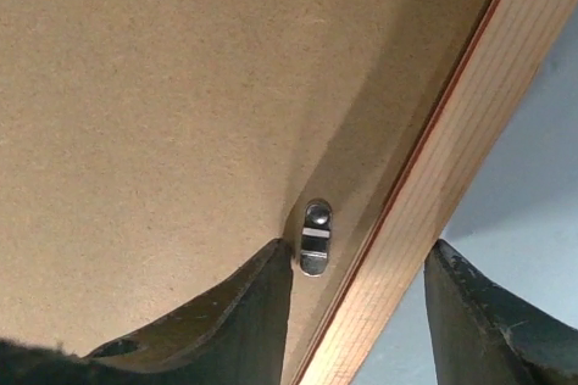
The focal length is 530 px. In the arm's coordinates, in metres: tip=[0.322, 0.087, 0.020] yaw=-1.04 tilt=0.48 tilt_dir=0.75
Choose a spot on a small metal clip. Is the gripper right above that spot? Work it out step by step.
Small metal clip: pixel (313, 254)
Where the gripper would land: (357, 248)
Error right in the image ≈ -0.013 m
Error up in the image ≈ -0.002 m
Image right, in the arm's axes = (cos(yaw), sin(yaw)) = (cos(-1.04), sin(-1.04)) = (0.506, -0.862)
Image up, in the arm's axes = (-sin(yaw), cos(yaw)) = (0.862, 0.506)
Move = error right · image right + error up · image up = -0.013 · (0.506, -0.862) + (-0.002) · (0.862, 0.506) = (-0.008, 0.010) m
Target = tip + move = (0.322, 0.087) + (-0.008, 0.010) = (0.314, 0.097) m
Distance to move = √((-0.008)² + 0.010²) = 0.013 m
Lined up (within 0.02 m)? 0.013 < 0.02, so yes
